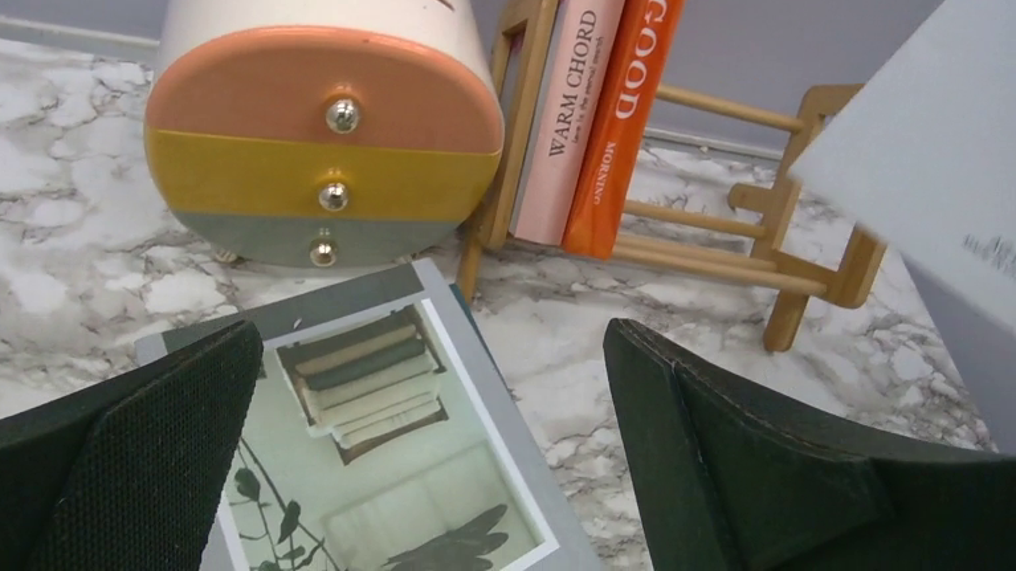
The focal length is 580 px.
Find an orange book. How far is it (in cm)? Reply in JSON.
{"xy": [616, 133], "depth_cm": 39.5}
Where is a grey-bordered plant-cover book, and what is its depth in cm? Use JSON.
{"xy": [390, 477], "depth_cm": 26.0}
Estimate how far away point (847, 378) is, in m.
0.613
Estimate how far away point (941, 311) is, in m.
0.708
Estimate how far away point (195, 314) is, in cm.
46.0
